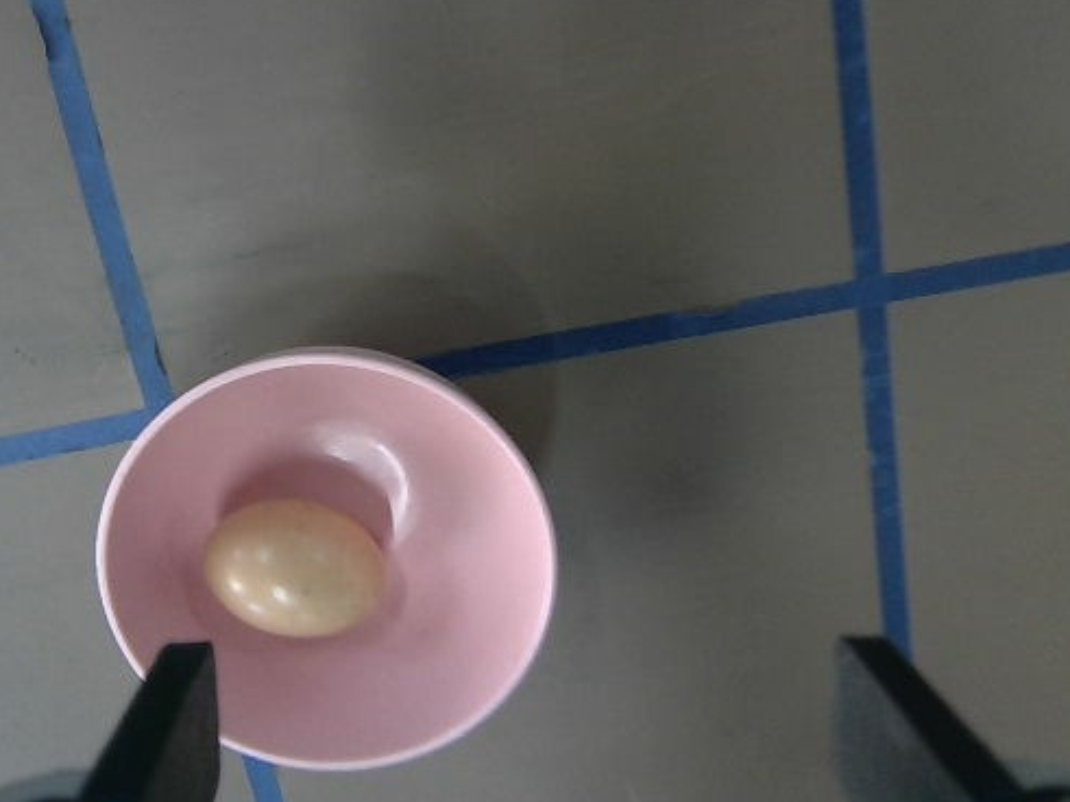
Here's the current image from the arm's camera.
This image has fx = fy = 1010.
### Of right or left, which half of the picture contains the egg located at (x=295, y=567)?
left

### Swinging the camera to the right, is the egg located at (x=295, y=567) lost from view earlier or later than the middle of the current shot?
earlier

